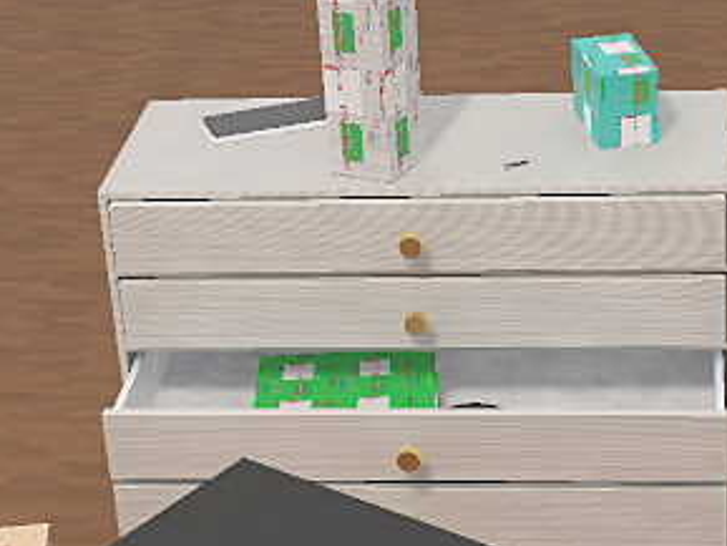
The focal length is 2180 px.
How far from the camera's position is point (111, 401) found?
287.5 cm

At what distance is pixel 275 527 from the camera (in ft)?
2.43

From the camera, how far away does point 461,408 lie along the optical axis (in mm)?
2348

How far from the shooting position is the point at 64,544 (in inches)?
100.95
